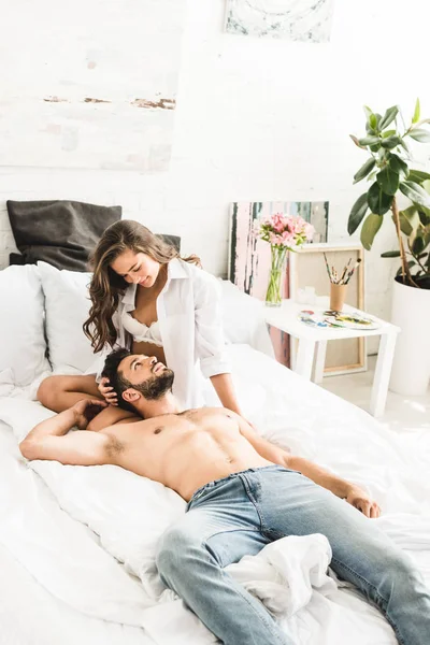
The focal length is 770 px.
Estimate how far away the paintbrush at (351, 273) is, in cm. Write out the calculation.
Edges: (358, 258), (346, 284)
Physical size across the line of sight ≈ 15.2 cm
Apparent size = √((358 − 346)² + (284 − 258)²) = 29 px
Distance = focal length × physical size / apparent size = 770 × 15.2 / 29 = 403.6 cm
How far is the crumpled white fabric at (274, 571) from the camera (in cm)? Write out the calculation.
Edges: (238, 584), (326, 537)
Physical size across the line of sight ≈ 21.2 cm
Apparent size = √((326 − 238)² + (584 − 537)²) = 100 px
Distance = focal length × physical size / apparent size = 770 × 21.2 / 100 = 163.2 cm
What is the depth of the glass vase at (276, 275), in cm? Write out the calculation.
Edges: (278, 247), (273, 305)
Physical size across the line of sight ≈ 27.4 cm
Apparent size = √((278 − 273)² + (305 − 247)²) = 58 px
Distance = focal length × physical size / apparent size = 770 × 27.4 / 58 = 363.8 cm
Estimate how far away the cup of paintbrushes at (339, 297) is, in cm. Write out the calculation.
Edges: (338, 283), (334, 312)
Physical size across the line of sight ≈ 13.6 cm
Apparent size = √((338 − 334)² + (312 − 283)²) = 29 px
Distance = focal length × physical size / apparent size = 770 × 13.6 / 29 = 361.1 cm
